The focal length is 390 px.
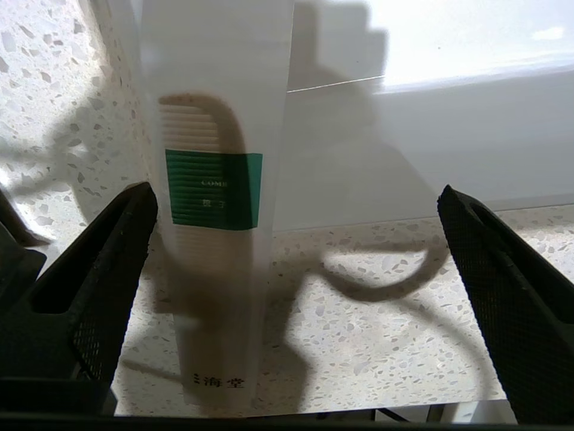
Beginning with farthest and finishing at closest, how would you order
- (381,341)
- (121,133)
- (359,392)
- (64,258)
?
(359,392)
(381,341)
(121,133)
(64,258)

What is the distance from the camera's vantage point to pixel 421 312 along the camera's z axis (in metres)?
0.175

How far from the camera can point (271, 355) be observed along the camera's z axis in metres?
0.188

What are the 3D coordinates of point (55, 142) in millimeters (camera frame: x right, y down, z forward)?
(-70, -22, 113)

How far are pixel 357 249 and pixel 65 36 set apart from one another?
116mm

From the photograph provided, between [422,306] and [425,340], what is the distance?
2.7 cm

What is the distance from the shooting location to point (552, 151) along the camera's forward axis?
177 millimetres

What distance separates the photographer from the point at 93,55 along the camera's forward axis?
0.100 meters

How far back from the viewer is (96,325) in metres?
0.083

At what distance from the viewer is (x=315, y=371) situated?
19.9 cm

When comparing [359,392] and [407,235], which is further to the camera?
[359,392]

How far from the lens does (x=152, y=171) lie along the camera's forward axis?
12.6 cm

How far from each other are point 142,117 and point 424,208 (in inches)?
4.44

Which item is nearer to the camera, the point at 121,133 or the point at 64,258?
the point at 64,258

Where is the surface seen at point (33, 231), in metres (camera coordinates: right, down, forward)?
(-0.090, 0.006, 0.133)

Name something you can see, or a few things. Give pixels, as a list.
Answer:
- toiletries [214, 191]

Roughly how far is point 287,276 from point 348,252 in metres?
0.026

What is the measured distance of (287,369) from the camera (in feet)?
0.643
